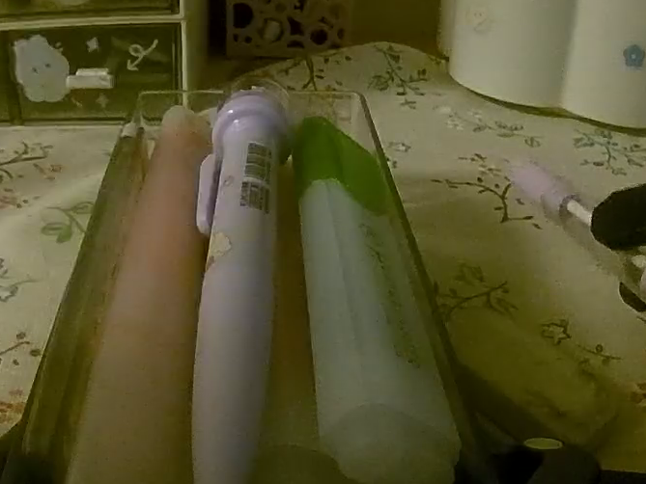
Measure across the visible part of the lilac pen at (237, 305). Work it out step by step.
Actual span ≈ 1.3 cm
Endpoints: (199, 302), (273, 309)
Span in pixels = √((273 - 199)² + (309 - 302)²) = 74 px
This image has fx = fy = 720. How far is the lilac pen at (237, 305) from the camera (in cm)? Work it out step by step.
Depth = focal length · actual span / span in pixels = 720 · 1.3 / 74 = 12.6 cm
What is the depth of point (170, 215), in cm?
15.1
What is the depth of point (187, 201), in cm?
15.7
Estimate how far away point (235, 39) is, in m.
0.39
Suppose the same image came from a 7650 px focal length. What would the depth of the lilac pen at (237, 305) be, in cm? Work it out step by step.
Depth = focal length · actual span / span in pixels = 7650 · 1.3 / 74 = 134.4 cm
